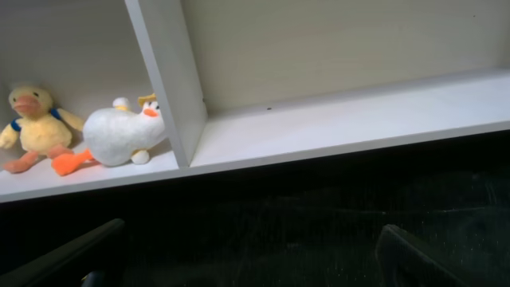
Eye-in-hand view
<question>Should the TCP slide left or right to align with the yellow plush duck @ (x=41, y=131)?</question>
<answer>Left.</answer>
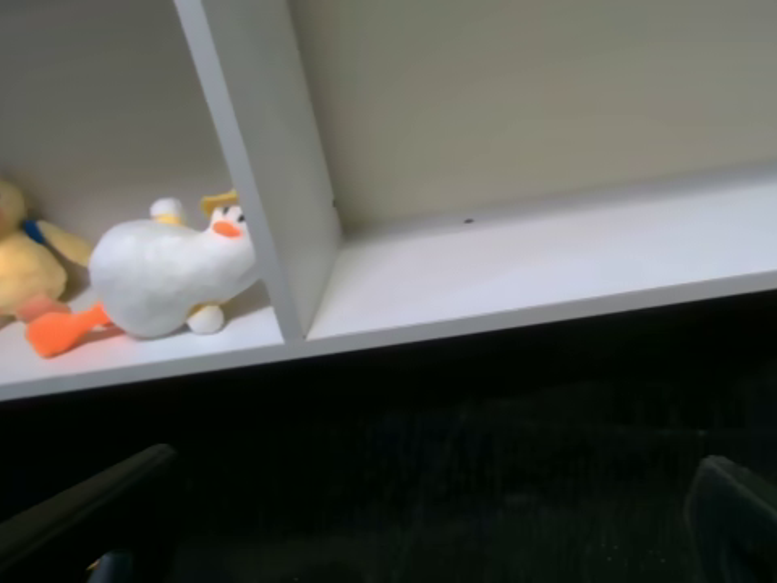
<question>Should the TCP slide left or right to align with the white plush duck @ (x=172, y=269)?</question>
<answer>Left.</answer>
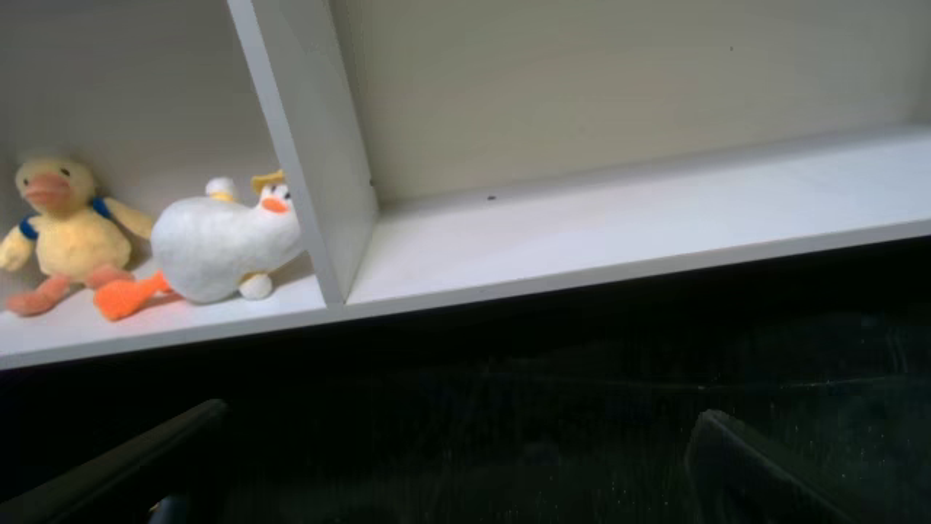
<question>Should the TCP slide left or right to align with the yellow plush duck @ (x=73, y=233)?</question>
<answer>Left.</answer>
